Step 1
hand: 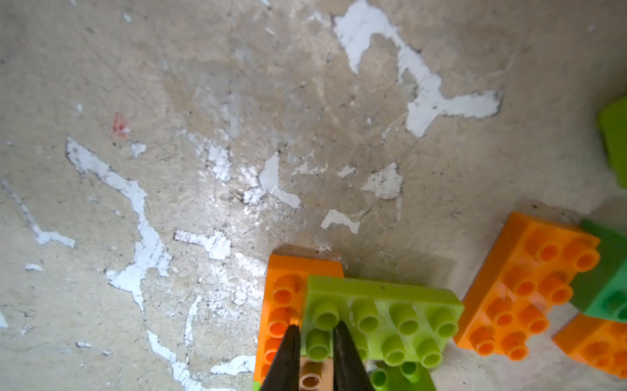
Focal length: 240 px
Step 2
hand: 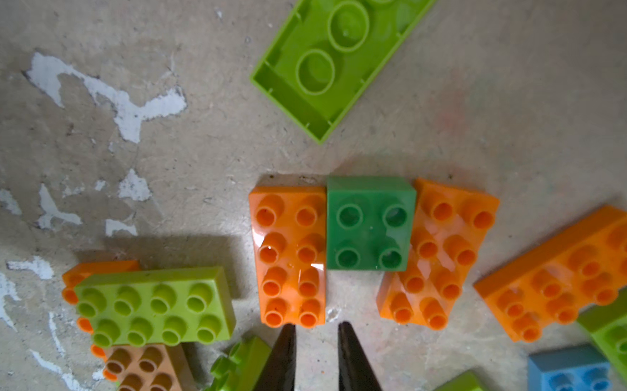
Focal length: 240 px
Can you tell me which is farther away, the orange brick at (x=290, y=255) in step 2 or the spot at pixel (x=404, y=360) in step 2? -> the spot at pixel (x=404, y=360) in step 2
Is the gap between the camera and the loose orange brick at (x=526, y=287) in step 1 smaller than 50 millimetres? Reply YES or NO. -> NO
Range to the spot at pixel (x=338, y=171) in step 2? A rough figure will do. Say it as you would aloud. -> one hundred three millimetres
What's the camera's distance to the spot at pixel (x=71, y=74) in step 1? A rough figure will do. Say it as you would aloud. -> eighty millimetres
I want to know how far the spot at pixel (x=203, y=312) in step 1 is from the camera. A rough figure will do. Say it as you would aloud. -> one hundred sixteen millimetres
